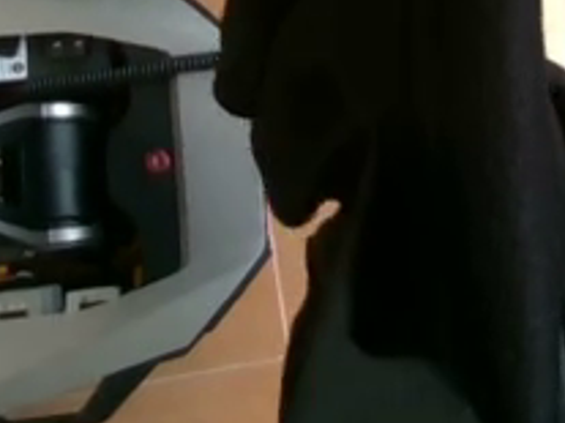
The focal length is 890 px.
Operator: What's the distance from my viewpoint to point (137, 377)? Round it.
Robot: 112 centimeters
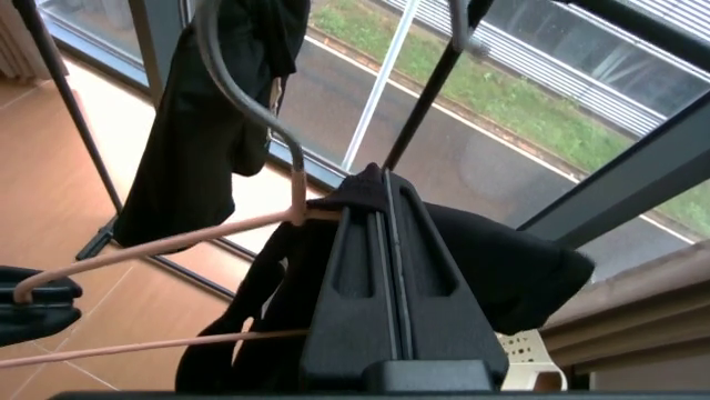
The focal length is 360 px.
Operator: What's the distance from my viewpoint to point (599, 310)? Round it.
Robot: 112 centimeters
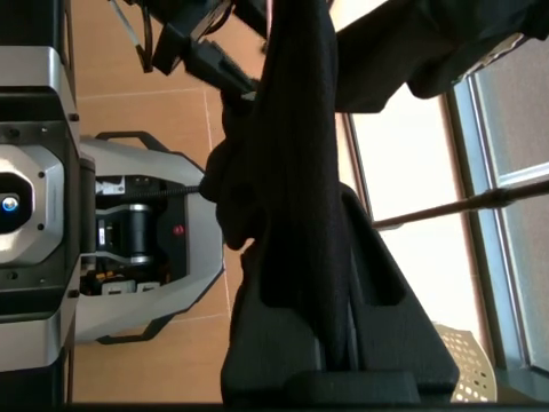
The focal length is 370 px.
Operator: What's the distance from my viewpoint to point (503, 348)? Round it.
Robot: 132 centimeters
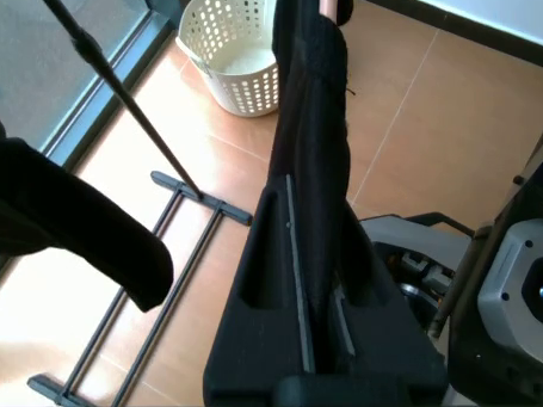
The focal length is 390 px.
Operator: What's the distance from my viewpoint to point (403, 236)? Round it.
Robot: 107 centimeters
